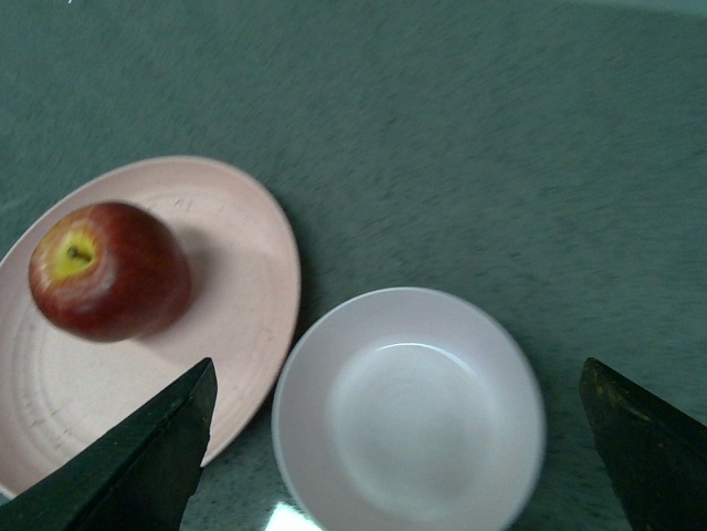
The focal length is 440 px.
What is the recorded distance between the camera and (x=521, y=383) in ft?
0.653

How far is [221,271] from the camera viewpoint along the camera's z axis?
295 millimetres

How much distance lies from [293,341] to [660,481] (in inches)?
8.33

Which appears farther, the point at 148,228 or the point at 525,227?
the point at 525,227

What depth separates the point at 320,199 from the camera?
0.310m

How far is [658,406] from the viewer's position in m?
0.082

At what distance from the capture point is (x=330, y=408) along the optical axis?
9.33 inches

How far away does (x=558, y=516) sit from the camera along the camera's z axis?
0.206 metres

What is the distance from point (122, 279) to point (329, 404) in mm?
128

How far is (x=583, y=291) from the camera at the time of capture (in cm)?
24.8

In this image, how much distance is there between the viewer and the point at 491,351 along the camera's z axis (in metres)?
0.213

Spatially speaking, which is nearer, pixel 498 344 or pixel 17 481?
pixel 498 344

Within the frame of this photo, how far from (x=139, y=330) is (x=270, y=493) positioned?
0.117 m

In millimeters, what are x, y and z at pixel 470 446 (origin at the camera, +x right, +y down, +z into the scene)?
(59, 89, 222)

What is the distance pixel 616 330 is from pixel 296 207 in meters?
0.212

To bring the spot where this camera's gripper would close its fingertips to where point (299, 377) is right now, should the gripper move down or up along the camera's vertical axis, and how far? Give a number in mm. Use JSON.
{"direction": "down", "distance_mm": 31}

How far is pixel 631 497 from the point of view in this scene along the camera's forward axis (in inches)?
3.34

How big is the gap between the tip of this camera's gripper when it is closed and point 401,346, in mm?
145

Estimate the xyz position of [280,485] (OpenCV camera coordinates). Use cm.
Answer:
(-4.0, 11.7, 23.9)

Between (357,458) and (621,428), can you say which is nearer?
(621,428)

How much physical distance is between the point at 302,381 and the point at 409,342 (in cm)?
6.2

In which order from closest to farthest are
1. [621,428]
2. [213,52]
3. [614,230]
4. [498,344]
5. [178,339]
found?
1. [621,428]
2. [498,344]
3. [614,230]
4. [178,339]
5. [213,52]

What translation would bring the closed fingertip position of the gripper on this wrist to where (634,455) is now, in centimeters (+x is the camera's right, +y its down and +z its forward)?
(4.6, 1.3, -1.7)

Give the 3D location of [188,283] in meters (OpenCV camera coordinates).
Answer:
(-0.106, 0.008, 0.280)

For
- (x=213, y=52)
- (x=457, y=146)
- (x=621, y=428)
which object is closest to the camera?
(x=621, y=428)

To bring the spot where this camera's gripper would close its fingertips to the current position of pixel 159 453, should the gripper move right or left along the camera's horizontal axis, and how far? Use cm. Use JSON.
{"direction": "left", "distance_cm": 4.2}

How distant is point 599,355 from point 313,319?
162mm
